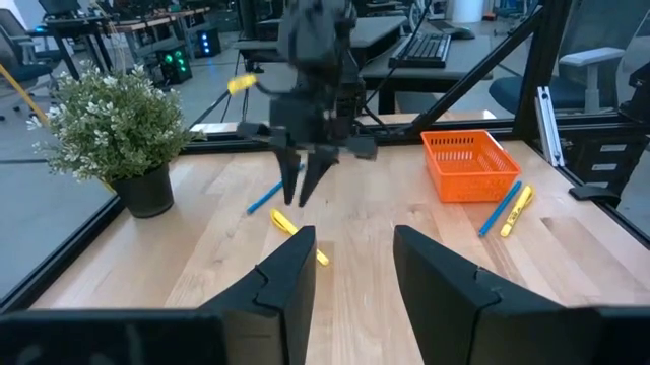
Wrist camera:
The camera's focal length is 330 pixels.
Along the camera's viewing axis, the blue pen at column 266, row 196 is 53.3 cm out.
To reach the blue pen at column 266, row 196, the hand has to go left.
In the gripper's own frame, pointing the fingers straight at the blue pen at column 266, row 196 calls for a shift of 11.0 cm to the left and 14.3 cm down.
